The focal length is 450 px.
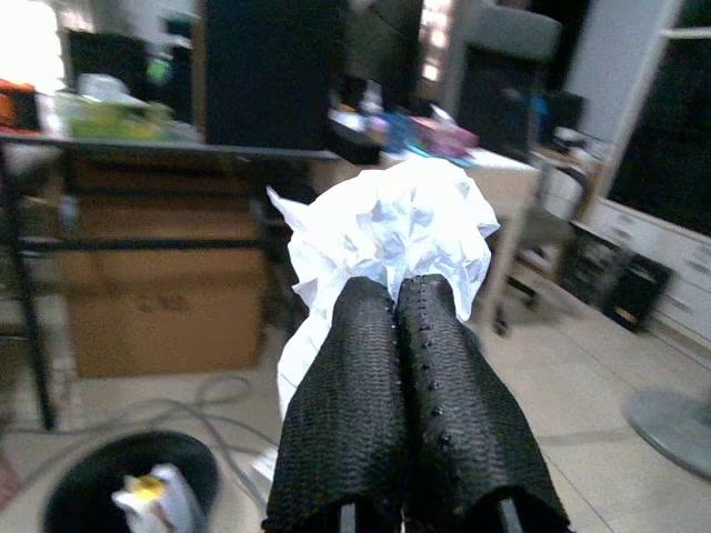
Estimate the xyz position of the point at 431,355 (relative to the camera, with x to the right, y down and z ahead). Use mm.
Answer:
(11, 13, 65)

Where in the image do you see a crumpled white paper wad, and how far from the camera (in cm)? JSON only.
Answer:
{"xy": [389, 232], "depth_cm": 11.0}

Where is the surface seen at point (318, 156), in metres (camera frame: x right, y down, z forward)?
(-0.081, -0.226, 0.956)

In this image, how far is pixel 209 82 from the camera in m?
0.841

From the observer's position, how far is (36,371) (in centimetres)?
95.4

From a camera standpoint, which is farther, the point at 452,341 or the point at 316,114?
the point at 316,114

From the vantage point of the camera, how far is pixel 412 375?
0.063m

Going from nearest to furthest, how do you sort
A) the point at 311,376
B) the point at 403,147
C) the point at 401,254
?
the point at 311,376, the point at 401,254, the point at 403,147

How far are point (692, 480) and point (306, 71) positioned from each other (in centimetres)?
136.6

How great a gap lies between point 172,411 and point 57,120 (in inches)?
27.92

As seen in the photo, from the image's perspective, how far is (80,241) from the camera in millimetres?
902

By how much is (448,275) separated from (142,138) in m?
0.906

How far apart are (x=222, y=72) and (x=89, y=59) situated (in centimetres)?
38.0

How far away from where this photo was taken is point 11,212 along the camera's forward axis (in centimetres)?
85.1

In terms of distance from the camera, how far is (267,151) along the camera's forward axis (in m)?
0.920

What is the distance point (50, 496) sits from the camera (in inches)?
25.19

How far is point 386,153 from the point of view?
1031 mm

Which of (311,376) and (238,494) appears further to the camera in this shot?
(238,494)
